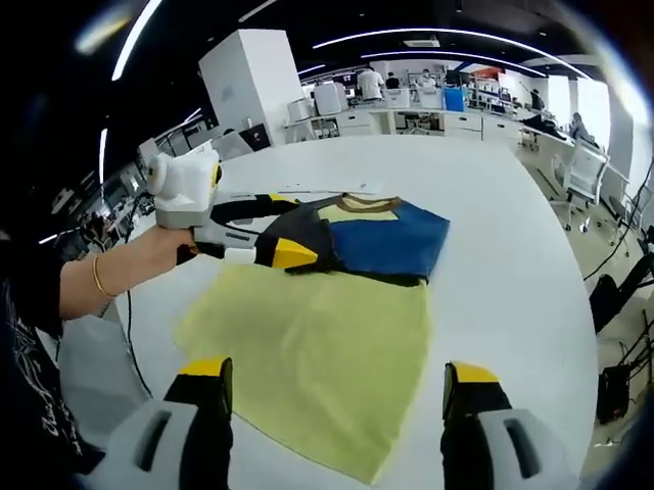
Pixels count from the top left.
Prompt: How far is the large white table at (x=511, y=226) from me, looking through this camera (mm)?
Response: 295

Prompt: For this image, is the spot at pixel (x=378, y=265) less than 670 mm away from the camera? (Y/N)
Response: Y

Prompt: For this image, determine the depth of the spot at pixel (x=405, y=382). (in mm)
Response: 181

